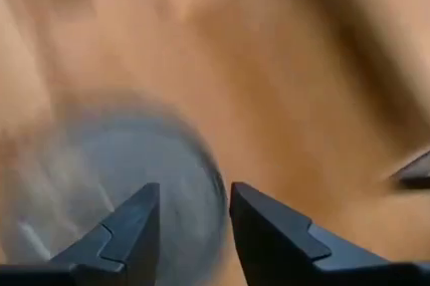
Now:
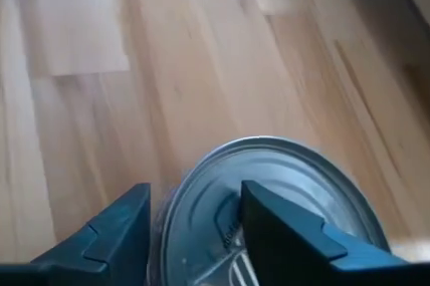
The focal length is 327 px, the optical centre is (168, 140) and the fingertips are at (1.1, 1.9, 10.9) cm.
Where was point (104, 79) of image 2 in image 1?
[32, 129]
